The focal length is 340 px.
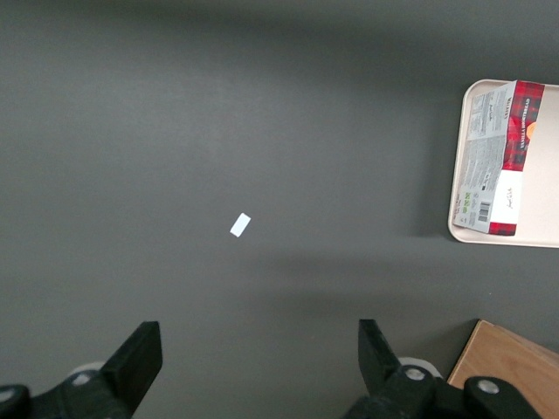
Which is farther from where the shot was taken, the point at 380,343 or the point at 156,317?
the point at 156,317

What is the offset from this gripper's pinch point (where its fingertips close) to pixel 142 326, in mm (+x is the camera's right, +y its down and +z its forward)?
(-46, -6, -24)

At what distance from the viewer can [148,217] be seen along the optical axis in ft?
1.806

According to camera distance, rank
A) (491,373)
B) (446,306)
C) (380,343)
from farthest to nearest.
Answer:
(446,306)
(491,373)
(380,343)

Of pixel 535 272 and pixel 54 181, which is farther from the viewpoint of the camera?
pixel 535 272

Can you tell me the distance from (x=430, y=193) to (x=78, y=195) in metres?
0.577

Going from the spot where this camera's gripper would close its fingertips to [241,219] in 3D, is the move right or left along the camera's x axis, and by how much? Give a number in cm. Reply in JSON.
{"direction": "left", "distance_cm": 5.4}

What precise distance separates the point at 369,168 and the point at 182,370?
0.468 m

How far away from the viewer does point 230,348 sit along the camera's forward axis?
0.581 metres

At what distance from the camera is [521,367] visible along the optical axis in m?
0.485

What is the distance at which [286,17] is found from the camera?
52.6 centimetres

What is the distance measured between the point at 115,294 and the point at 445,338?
1.887ft

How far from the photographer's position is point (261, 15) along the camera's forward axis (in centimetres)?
52.4

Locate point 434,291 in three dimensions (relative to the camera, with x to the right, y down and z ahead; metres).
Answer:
(0.265, 0.134, 0.586)

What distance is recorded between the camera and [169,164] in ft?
1.780

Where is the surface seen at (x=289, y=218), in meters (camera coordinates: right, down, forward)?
(0.012, 0.007, 0.561)

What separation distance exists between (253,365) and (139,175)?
1.225 feet

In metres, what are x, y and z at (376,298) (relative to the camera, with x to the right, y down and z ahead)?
(0.162, 0.145, 0.583)

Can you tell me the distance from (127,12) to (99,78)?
0.109 meters

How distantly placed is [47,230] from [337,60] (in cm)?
54.1

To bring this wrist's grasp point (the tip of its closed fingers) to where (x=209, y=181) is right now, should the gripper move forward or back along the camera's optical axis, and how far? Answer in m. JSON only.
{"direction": "forward", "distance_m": 0.385}

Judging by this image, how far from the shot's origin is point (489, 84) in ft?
1.798

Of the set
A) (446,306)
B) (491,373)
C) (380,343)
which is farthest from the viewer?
(446,306)

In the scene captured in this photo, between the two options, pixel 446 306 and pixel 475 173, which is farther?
pixel 446 306

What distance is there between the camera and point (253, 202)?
55.5 centimetres

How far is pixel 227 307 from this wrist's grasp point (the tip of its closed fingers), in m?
0.430

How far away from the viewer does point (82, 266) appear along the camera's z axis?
21.82 inches
